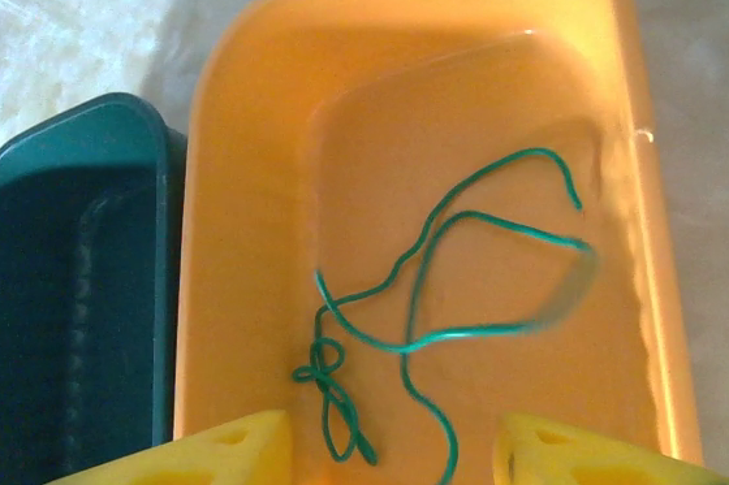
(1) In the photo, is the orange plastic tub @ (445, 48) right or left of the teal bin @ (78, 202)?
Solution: Right
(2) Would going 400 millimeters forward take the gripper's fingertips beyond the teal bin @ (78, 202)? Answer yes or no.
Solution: Yes
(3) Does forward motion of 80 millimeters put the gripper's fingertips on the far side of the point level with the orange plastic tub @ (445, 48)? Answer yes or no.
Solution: No
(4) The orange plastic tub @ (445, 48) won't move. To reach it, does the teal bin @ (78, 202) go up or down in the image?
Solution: Up
